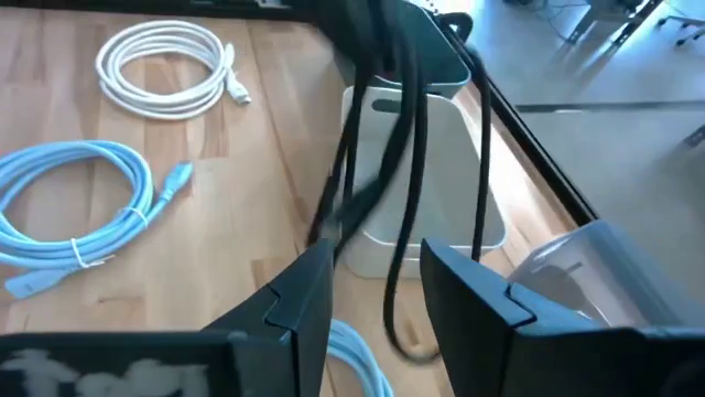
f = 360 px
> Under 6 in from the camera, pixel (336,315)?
no
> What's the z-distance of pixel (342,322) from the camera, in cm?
Pixel (342,322) sits about 31 cm away.
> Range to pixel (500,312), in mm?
The depth is 67 mm.
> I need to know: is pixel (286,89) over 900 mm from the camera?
no
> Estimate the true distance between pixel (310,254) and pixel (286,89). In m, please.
~0.43 m
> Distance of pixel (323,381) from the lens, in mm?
287 mm, roughly.
